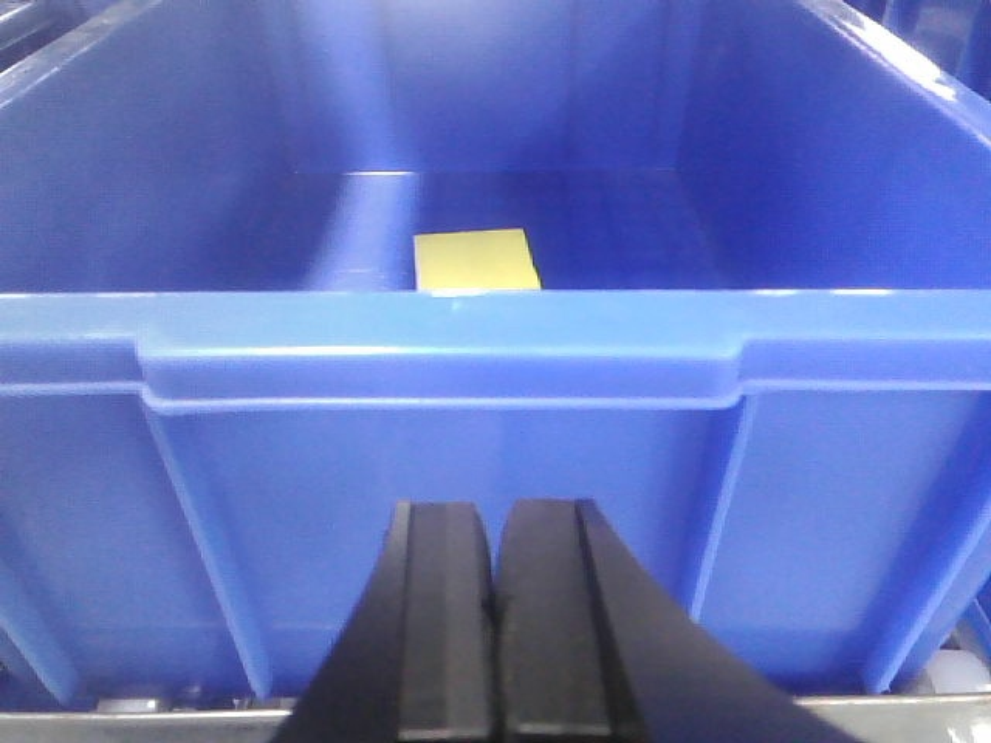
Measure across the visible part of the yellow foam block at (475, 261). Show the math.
Physical span ~ 6.0 cm
Opposite edges: (416, 265), (532, 258)
Apparent span = sqrt((532 - 416)**2 + (265 - 258)**2) = 116 px
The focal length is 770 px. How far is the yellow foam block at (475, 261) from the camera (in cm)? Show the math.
Distance from the camera = focal length * physical span / apparent span = 770 * 6.0 / 116 = 39.8 cm
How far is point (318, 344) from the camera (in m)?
0.159
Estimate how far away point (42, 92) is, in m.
0.288
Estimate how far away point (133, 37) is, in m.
0.359
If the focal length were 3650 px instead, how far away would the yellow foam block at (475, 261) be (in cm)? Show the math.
Distance from the camera = focal length * physical span / apparent span = 3650 * 6.0 / 116 = 188.8 cm
